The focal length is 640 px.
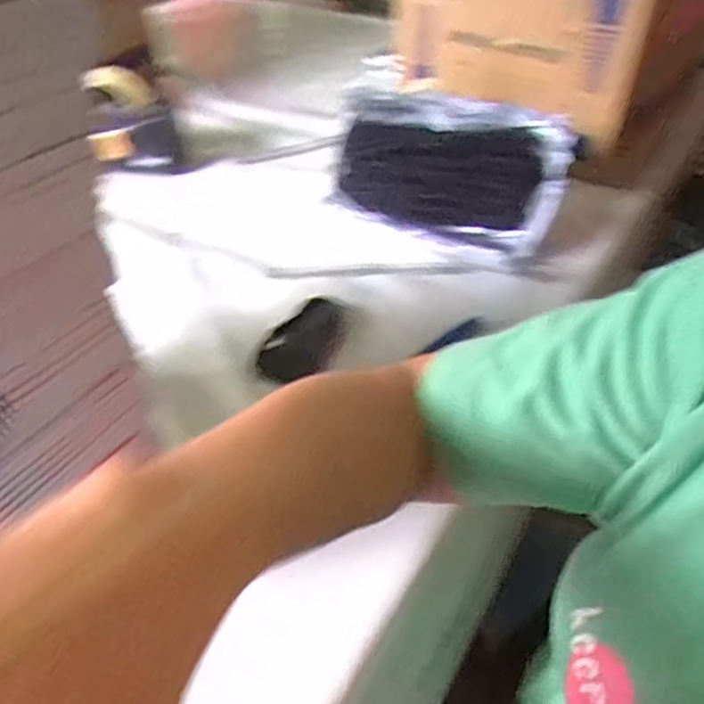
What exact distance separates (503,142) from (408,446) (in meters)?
0.557

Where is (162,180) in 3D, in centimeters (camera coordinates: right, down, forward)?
(-26.8, -24.3, 90.1)

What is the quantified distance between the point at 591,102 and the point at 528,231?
23.2cm

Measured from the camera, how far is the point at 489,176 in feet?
2.413

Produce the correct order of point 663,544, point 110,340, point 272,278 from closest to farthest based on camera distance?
point 663,544 → point 110,340 → point 272,278

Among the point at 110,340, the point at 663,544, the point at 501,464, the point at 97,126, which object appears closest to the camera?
the point at 663,544

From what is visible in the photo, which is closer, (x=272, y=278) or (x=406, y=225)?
(x=272, y=278)

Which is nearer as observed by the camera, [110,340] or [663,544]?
[663,544]

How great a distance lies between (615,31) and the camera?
724 mm

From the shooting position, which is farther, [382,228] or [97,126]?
[97,126]

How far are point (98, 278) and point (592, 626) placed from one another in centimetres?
34.1

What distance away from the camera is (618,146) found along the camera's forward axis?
1005mm

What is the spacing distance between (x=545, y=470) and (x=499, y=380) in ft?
0.137

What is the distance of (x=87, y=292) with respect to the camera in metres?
0.404

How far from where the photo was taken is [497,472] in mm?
274

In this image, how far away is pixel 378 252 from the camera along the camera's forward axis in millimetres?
735

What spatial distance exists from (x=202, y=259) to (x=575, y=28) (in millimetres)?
488

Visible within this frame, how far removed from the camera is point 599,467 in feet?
0.826

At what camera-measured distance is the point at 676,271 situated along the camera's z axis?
0.236 metres

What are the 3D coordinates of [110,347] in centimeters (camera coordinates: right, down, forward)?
(-16.8, -0.3, 44.2)

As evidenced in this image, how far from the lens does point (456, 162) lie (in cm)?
75.3

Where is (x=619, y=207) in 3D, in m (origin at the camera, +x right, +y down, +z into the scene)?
(0.352, -0.190, 0.836)

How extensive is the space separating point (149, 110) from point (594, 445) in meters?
0.793
